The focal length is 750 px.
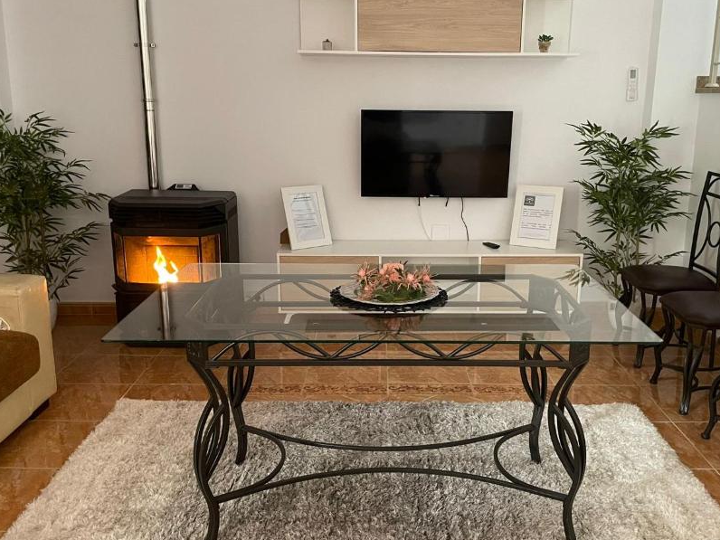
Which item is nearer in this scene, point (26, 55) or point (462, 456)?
point (462, 456)

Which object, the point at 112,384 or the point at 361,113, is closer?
the point at 112,384

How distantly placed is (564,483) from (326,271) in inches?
48.8

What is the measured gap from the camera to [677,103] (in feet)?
14.7

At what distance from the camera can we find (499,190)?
4.64 meters

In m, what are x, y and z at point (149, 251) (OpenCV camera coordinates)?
(-1.23, -0.11, 4.44)

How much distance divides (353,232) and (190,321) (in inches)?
97.7

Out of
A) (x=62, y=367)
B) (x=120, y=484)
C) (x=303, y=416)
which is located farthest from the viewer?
(x=62, y=367)

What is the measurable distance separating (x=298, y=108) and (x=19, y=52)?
5.59 ft

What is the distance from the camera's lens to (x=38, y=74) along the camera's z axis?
4641 mm

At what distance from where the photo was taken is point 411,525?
248 centimetres

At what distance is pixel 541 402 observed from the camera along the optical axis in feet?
9.34

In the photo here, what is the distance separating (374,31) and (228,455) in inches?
101

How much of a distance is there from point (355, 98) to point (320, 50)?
356mm

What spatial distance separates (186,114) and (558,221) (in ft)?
7.80

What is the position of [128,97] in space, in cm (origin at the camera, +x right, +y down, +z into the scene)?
(-141, -105, 465)

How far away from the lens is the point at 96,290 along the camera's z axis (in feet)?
16.2

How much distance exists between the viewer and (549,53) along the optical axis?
433 centimetres

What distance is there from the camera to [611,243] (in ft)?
15.4

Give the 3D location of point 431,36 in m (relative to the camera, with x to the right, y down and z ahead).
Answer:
(0.42, -1.34, 4.32)

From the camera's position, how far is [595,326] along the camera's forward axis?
7.80 ft

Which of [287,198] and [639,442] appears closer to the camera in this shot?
[639,442]

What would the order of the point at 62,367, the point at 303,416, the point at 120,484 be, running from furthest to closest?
the point at 62,367 → the point at 303,416 → the point at 120,484
